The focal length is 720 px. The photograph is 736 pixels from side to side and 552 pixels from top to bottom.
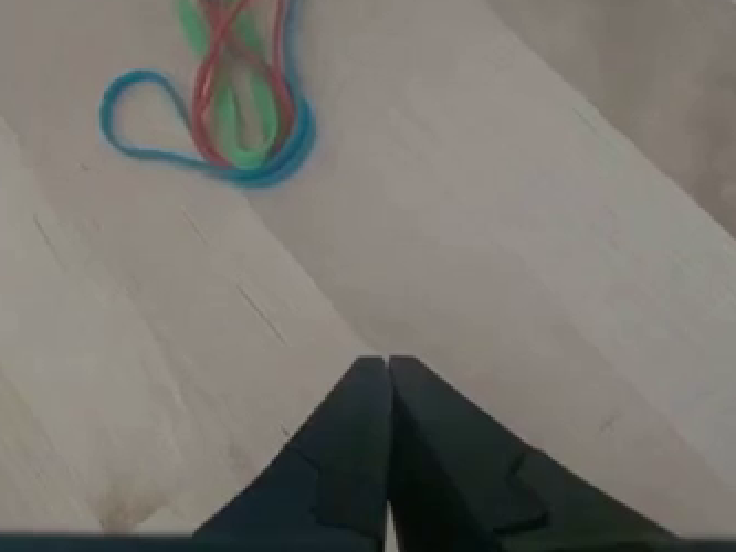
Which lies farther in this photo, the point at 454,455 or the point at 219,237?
the point at 219,237

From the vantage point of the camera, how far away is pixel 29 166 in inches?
9.21

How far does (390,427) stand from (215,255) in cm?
14.5

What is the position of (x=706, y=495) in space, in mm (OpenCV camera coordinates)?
(84, 55, 185)

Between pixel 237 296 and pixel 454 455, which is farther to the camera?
pixel 237 296

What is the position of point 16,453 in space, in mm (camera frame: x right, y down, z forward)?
(-110, 55, 214)

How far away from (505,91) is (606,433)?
0.100 meters

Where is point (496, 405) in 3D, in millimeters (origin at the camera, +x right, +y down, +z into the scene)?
(34, 35, 197)

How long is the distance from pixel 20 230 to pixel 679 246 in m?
0.201

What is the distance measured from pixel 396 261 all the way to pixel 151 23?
4.67 inches

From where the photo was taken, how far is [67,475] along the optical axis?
210 mm

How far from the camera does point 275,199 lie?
0.218 meters

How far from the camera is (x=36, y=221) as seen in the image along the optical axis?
9.02 inches

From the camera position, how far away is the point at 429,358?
0.662ft

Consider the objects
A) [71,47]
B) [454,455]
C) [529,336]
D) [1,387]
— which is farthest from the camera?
[71,47]

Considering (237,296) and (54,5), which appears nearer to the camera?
(237,296)

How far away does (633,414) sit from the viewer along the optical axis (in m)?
0.191

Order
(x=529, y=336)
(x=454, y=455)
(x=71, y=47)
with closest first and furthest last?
(x=454, y=455)
(x=529, y=336)
(x=71, y=47)

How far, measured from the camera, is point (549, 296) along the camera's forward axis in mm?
201

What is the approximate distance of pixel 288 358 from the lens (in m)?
0.208

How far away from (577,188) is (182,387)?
0.128m

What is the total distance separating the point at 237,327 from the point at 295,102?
0.072m

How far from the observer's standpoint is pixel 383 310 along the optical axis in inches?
8.14
